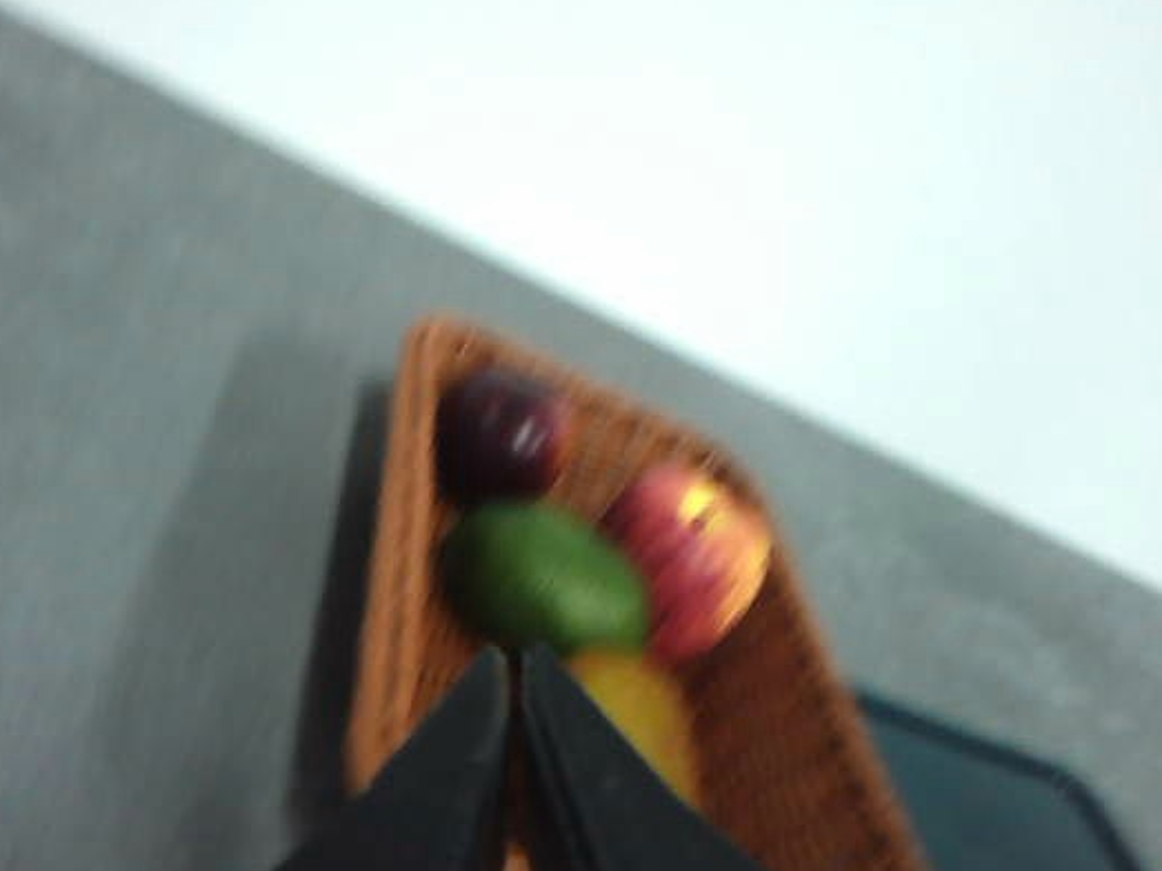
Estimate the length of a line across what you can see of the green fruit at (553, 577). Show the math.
Actual size ~ 7.6 cm
Opposite edges: (443, 562), (645, 590)
Size in pixels = sqrt((645 - 443)**2 + (590 - 562)**2) = 204 px
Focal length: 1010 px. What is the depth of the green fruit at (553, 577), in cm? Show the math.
Distance from the camera = focal length * actual size / size in pixels = 1010 * 7.6 / 204 = 37.6 cm
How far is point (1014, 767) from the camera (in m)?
0.548
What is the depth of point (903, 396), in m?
0.860
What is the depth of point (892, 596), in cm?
64.9
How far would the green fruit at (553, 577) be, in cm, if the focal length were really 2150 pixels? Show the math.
Distance from the camera = focal length * actual size / size in pixels = 2150 * 7.6 / 204 = 80.1 cm
